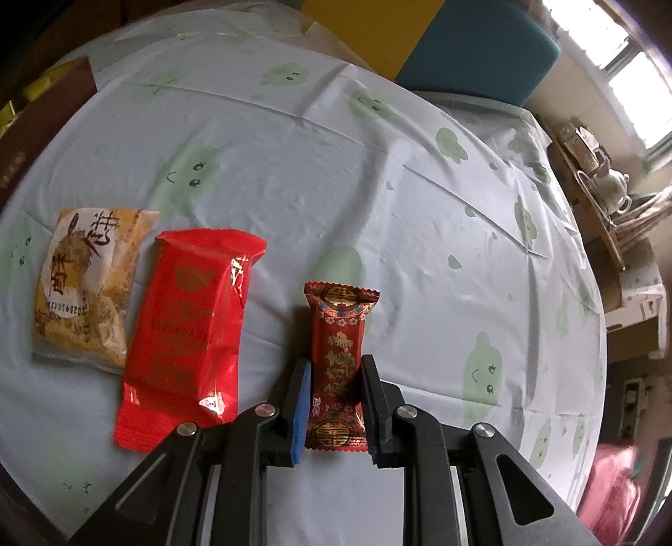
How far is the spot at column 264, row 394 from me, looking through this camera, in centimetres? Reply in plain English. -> The distance from the camera to the spot at column 264, row 394 is 11.5 centimetres.
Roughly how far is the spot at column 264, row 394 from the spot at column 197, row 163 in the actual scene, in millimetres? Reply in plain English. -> Measured point to point, the spot at column 264, row 394 and the spot at column 197, row 163 are 147 millimetres apart.
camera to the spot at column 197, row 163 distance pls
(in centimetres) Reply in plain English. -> The spot at column 197, row 163 sits 13.8 centimetres from the camera.
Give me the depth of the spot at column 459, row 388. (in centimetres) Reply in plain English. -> Relative to the camera, the spot at column 459, row 388 sits at a depth of 14.7 centimetres.
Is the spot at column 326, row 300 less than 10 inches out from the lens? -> Yes
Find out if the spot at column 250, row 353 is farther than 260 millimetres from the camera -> No
